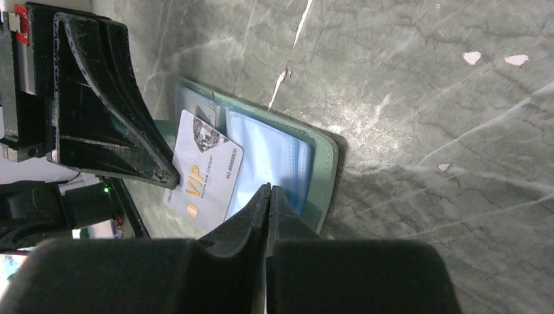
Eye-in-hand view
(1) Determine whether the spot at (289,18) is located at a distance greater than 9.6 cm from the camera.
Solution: yes
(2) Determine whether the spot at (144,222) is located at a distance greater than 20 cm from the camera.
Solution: yes
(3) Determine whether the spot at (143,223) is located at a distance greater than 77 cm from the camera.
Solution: no
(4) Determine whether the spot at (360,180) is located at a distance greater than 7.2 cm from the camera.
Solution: yes
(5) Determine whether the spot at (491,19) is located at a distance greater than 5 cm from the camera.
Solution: yes
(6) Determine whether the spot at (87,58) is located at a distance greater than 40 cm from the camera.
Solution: no
